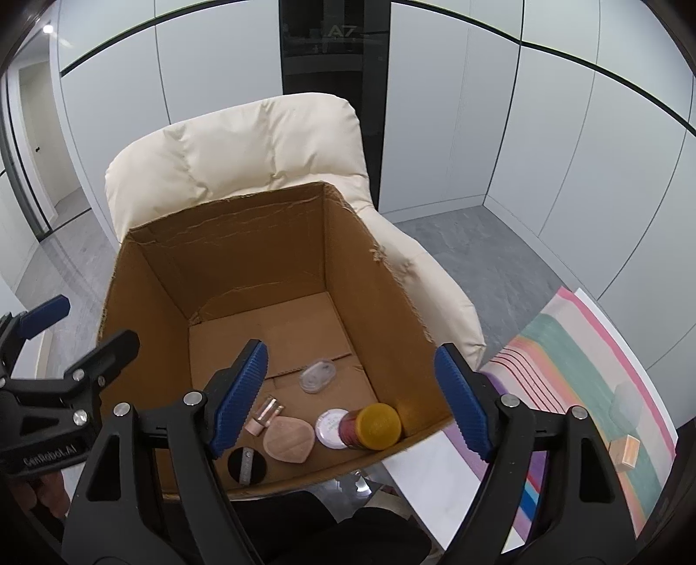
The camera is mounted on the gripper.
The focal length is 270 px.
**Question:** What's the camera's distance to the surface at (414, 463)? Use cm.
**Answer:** 25.1cm.

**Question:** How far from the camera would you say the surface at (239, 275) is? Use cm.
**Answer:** 38.6cm.

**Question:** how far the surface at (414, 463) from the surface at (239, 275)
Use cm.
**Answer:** 35.7cm.

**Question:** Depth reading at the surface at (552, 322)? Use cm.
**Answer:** 37.8cm.

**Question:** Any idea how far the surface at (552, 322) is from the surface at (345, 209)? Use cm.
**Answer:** 41.6cm.

